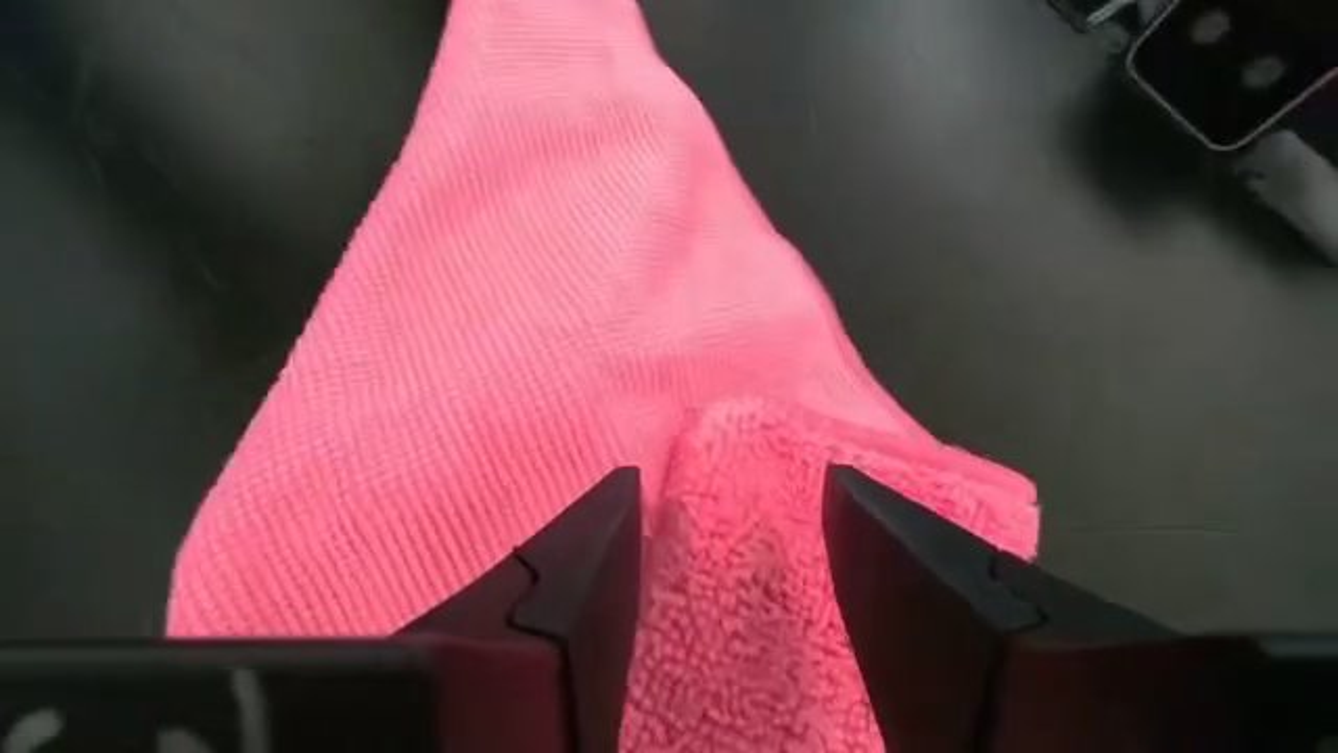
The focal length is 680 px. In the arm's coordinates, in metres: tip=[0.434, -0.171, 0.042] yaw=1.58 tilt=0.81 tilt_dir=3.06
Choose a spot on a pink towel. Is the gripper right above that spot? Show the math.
Pink towel: pixel (736, 526)
Where the gripper would land: (729, 514)
Error right in the picture ≈ 0.002 m
Error up in the picture ≈ -0.002 m
Picture right, in the arm's axes = (cos(yaw), sin(yaw)) = (cos(1.58), sin(1.58)) = (-0.009, 1.000)
Picture up, in the arm's axes = (-sin(yaw), cos(yaw)) = (-1.000, -0.009)
Move = error right * picture right + error up * picture up = 0.002 * (-0.009, 1.000) + (-0.002) * (-1.000, -0.009) = (0.002, 0.002) m
Target = tip + move = (0.434, -0.171) + (0.002, 0.002) = (0.436, -0.169) m
Distance to move = sqrt(0.002^2 + 0.002^2) = 0.003 m
Lined up (within 0.02 m)? 0.003 < 0.02, so yes
